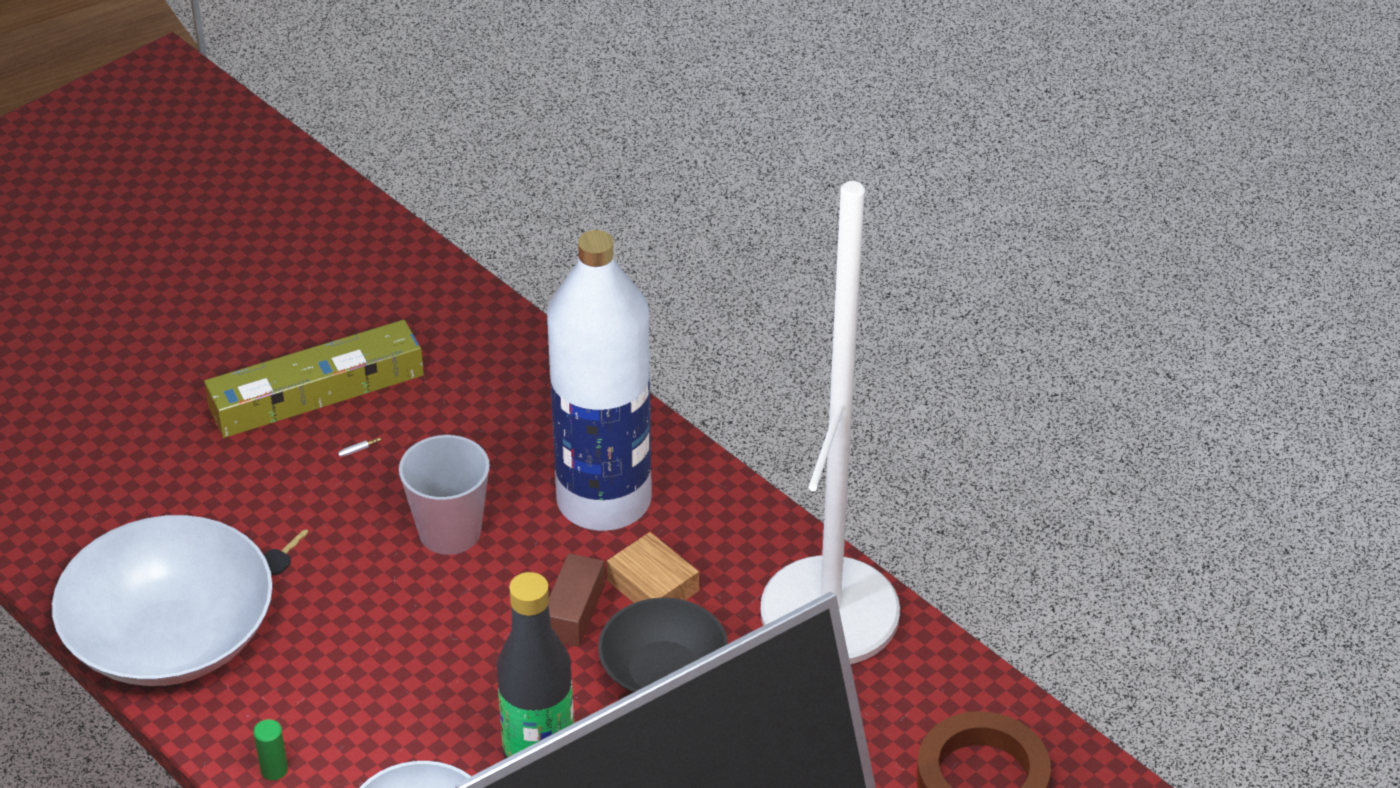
Estimate, in the real 3D scene, the distance from the bottle at (532, 670) to the cup at (446, 491). ~1.2 ft
Camera distance of the bowl at (162, 599)? Approximately 7.9 ft.
What's the as-the-crow-flies distance from the bowl at (162, 599) to pixel (665, 784)? Roughly 1.8 ft in a straight line.
what's the real distance the key at (282, 557) to pixel (594, 437) It's about 1.0 ft.
What's the distance to pixel (577, 312) from the camera position? Depth: 7.6 ft.
quick q: the bottle at (532, 670) farther from cam than the cup at (446, 491)? True or false? false
is the camera less than 15 ft away from the key at (282, 557)
True or false? true
